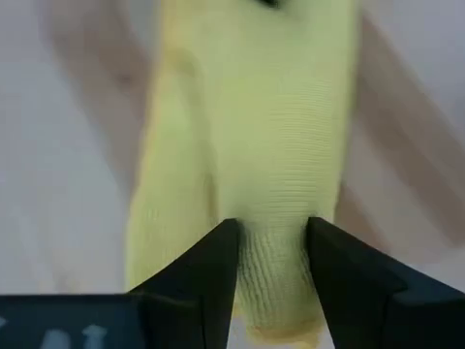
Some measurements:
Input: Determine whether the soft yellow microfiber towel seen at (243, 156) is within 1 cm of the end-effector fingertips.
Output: no
